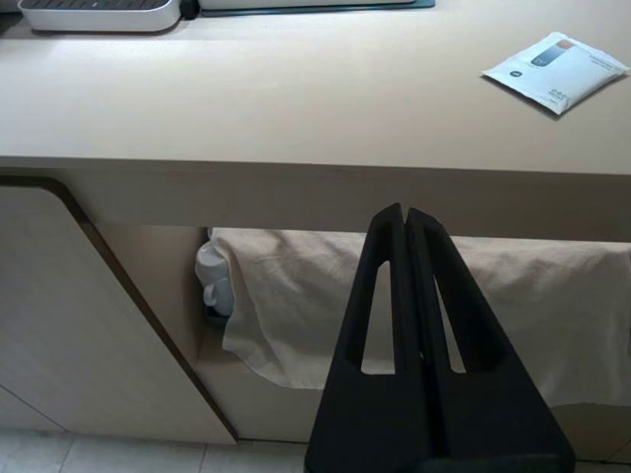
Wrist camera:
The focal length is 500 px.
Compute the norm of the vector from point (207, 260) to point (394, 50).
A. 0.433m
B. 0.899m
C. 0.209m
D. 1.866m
A
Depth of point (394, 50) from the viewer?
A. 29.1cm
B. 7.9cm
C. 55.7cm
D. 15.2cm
C
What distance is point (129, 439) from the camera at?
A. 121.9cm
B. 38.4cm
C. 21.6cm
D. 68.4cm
A
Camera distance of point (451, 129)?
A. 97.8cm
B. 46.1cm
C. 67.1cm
B
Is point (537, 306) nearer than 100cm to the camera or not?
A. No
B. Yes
B
